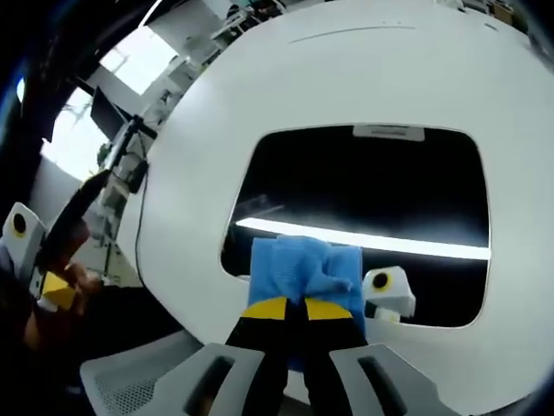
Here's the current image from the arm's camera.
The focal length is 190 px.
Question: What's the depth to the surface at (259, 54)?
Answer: Roughly 38.3 centimeters.

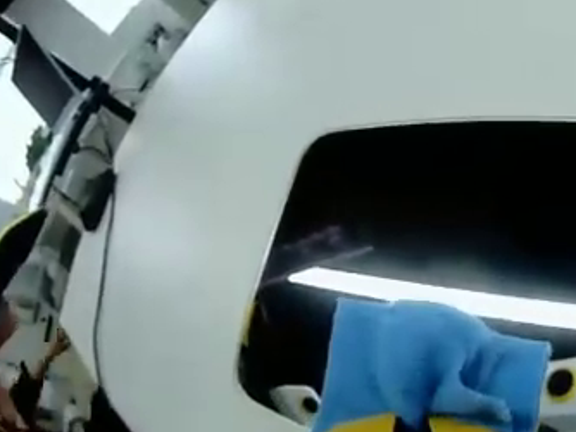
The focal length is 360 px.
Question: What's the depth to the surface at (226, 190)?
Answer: Roughly 27.8 centimeters.

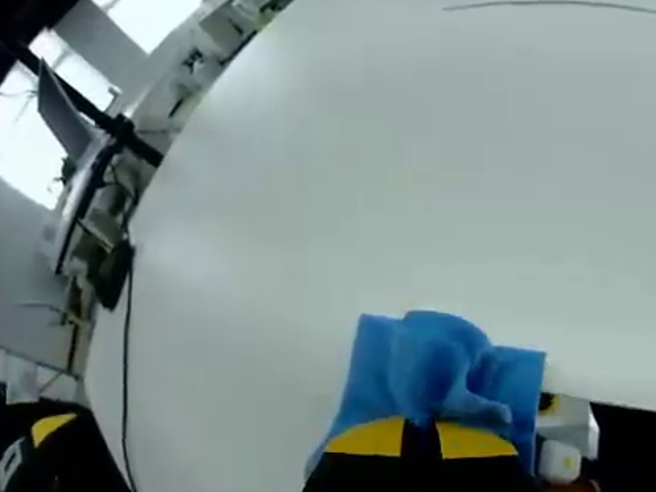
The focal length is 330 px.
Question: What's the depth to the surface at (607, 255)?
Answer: Roughly 10.6 centimeters.

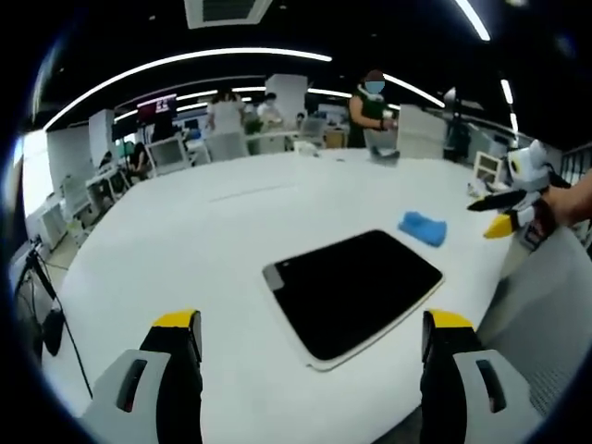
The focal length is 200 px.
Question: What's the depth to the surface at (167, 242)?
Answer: Roughly 32.0 centimeters.

